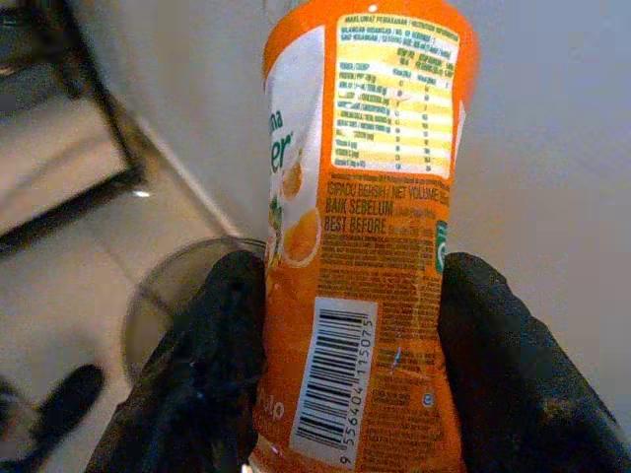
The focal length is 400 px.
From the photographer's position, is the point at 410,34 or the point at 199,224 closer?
the point at 410,34

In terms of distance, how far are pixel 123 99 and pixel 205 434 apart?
32.39 inches

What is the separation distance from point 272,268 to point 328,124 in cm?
3.0

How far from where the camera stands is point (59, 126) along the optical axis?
81.7cm

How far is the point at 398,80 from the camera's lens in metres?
0.074

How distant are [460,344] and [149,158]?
875 mm

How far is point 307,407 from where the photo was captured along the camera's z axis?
0.072 metres

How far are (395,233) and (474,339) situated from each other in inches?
0.92

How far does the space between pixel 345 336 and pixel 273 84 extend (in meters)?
0.052

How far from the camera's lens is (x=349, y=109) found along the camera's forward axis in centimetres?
7.4

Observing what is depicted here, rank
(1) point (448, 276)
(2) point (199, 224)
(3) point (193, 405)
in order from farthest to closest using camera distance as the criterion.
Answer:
(2) point (199, 224) → (1) point (448, 276) → (3) point (193, 405)

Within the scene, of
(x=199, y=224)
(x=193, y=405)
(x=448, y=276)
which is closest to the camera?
(x=193, y=405)

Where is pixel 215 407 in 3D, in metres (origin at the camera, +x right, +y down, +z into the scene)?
(-0.015, 0.027, 0.063)

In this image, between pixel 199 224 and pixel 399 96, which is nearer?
pixel 399 96

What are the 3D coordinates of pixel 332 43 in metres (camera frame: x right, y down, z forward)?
(0.004, -0.036, 0.075)

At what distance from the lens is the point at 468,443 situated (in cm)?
6.9

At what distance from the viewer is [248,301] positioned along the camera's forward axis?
0.080 meters

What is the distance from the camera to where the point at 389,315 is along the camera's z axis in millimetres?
71

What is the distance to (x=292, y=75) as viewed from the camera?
0.259ft

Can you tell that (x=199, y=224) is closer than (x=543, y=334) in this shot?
No

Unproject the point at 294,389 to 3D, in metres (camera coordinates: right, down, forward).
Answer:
(-0.003, 0.028, 0.073)

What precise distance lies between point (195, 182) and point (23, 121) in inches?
16.10

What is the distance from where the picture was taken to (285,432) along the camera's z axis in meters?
0.073
